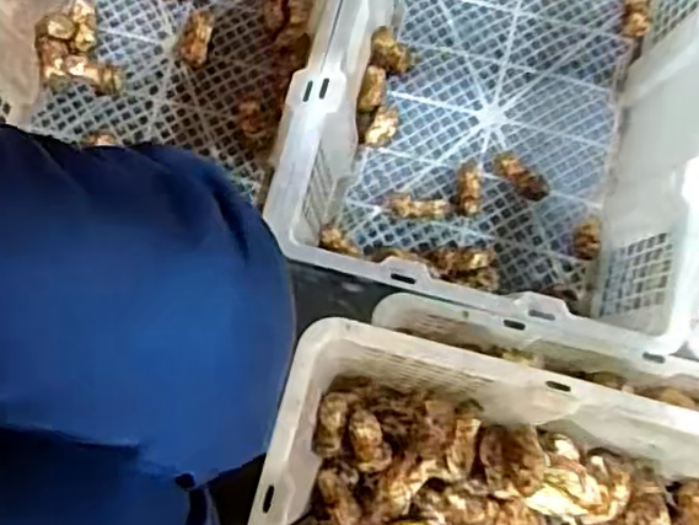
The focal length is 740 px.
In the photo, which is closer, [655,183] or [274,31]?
[655,183]

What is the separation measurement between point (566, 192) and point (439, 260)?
16.0 centimetres

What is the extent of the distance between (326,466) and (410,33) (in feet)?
1.620

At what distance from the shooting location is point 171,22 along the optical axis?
82.3 centimetres

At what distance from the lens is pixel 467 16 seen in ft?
2.722

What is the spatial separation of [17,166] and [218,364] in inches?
4.77

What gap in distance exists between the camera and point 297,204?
629 millimetres

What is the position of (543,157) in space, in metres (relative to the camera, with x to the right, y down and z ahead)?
(0.207, -0.112, 0.802)

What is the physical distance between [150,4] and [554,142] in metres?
0.478

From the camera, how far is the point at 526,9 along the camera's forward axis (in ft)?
2.725

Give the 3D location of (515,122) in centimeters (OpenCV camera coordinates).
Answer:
(17.9, -15.2, 80.9)

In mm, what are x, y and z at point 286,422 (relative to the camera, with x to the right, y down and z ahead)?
(-38, 97, 448)

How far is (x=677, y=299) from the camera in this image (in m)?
0.628

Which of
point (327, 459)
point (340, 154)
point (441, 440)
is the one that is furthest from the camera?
point (340, 154)

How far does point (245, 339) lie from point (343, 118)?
51.4 centimetres

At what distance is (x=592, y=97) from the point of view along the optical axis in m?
0.812

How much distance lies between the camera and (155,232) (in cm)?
28.8

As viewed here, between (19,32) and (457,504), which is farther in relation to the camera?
(19,32)

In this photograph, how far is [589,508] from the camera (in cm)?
54.4

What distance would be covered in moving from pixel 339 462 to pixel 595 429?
18.8cm

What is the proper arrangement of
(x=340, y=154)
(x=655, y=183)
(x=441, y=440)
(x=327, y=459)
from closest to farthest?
(x=441, y=440) < (x=327, y=459) < (x=655, y=183) < (x=340, y=154)

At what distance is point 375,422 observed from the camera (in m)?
0.540
